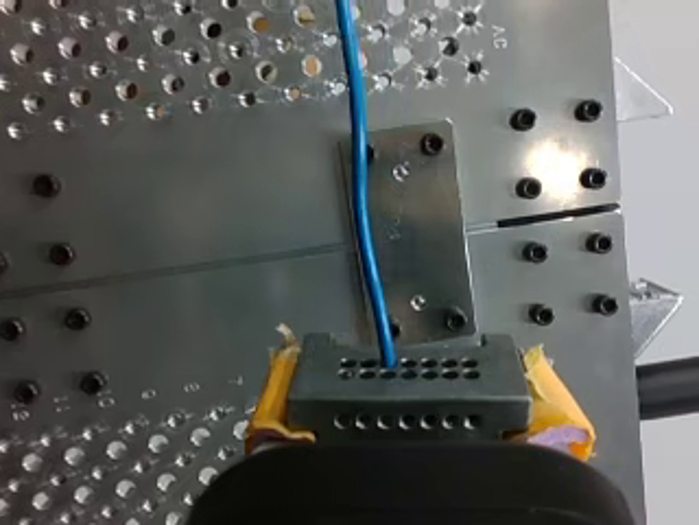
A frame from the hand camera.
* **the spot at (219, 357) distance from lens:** 12.3in
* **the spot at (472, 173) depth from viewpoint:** 11.7in
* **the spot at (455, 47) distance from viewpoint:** 11.3in
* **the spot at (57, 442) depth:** 12.6in
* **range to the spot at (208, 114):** 11.6in
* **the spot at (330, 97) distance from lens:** 11.5in
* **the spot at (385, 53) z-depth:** 11.4in
